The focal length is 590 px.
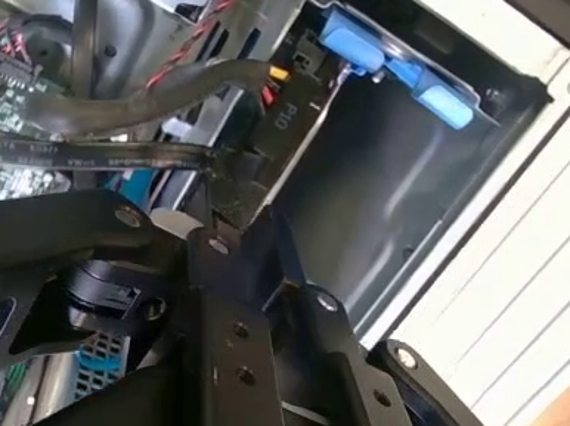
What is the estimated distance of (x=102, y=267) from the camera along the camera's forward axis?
0.097 metres

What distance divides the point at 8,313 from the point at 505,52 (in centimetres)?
12.7

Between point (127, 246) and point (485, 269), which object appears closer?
point (127, 246)

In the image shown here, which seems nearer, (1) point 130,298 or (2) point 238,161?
(1) point 130,298

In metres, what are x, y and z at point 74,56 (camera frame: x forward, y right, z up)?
(0.191, -0.070, 0.052)

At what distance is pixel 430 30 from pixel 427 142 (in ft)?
0.202

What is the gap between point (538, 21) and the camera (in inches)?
5.84

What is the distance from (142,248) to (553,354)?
0.413 metres

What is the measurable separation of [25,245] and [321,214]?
170 millimetres

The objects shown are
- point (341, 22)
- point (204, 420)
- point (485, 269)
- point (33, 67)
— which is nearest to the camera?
point (204, 420)

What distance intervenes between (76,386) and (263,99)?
14.7 centimetres

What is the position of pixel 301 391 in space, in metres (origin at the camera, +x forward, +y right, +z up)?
(0.103, 0.003, -0.032)

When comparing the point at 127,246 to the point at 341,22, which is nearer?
the point at 127,246

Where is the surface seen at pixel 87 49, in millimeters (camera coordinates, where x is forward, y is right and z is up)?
(192, -66, 55)

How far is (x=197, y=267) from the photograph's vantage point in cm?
10.5

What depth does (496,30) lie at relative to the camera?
14.7 centimetres

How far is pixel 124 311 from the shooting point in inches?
4.07

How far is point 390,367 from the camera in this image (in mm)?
112

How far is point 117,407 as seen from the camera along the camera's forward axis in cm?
7.4

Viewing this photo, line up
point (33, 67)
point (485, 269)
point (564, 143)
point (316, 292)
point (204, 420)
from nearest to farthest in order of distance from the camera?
point (204, 420) < point (316, 292) < point (33, 67) < point (564, 143) < point (485, 269)

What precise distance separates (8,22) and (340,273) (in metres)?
0.181

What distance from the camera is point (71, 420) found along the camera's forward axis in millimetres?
68

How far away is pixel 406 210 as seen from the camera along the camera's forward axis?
0.660ft
